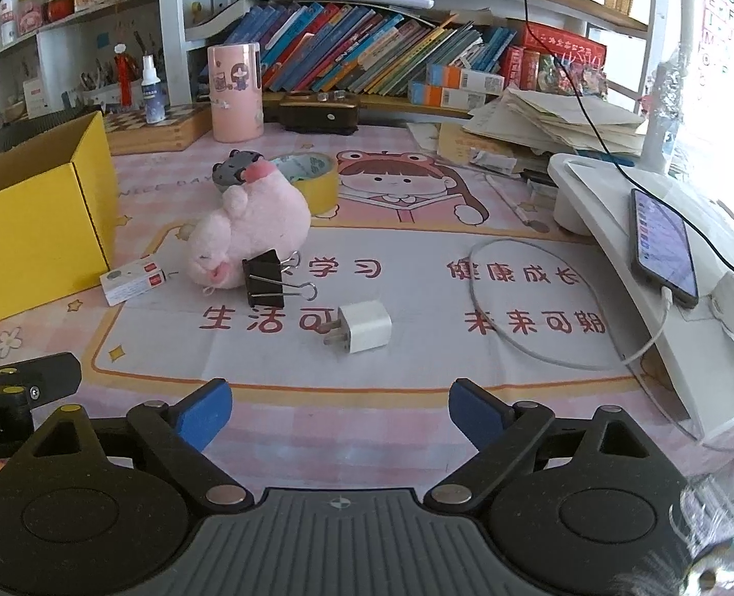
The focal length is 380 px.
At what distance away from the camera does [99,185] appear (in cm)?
29.7

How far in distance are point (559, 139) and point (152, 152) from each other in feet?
2.085

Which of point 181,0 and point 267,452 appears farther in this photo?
point 181,0

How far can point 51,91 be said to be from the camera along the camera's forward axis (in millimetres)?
598

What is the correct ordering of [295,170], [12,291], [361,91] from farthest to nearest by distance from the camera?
[361,91], [295,170], [12,291]

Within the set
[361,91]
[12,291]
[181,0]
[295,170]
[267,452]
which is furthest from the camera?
[361,91]

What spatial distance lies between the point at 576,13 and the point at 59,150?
38.33 inches

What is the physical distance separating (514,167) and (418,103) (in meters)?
0.245

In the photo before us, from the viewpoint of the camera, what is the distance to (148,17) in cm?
68.2

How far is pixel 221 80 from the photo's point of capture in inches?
19.18

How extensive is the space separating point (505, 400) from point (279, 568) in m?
0.224

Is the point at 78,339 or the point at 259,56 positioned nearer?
the point at 78,339

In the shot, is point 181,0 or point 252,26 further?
point 252,26

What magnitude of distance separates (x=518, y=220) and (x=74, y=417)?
44.4cm

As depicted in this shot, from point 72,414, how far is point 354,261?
281 millimetres

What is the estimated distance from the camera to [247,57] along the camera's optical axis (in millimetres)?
475

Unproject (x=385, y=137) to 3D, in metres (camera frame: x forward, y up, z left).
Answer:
(0.601, 0.267, -0.034)

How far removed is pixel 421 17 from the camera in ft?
1.942

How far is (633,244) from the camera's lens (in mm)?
283

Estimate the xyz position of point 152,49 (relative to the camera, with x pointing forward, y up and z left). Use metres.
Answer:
(0.688, 0.619, 0.518)

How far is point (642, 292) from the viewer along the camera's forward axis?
0.851ft

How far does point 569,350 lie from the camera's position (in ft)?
0.893

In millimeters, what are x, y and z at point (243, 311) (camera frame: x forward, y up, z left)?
(280, -11, 93)
